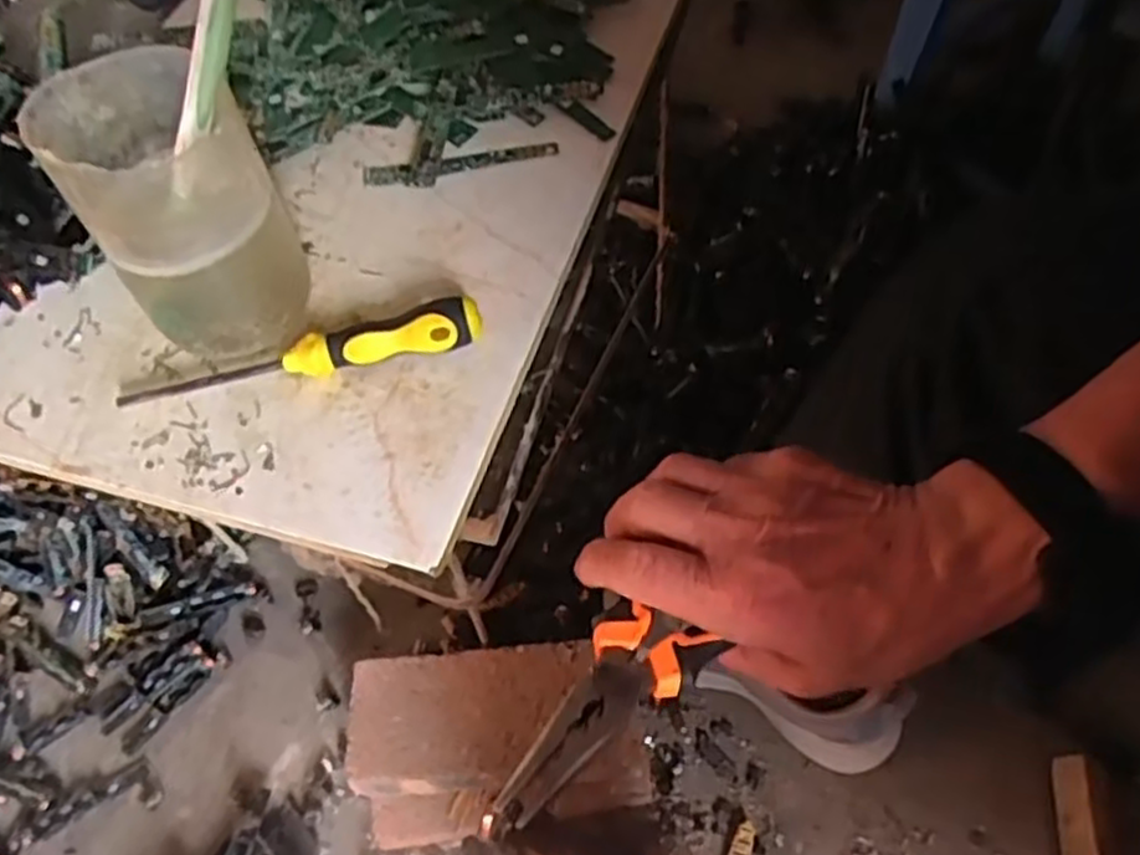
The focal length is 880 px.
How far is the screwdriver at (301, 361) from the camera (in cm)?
38.4
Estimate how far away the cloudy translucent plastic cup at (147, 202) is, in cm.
37.2
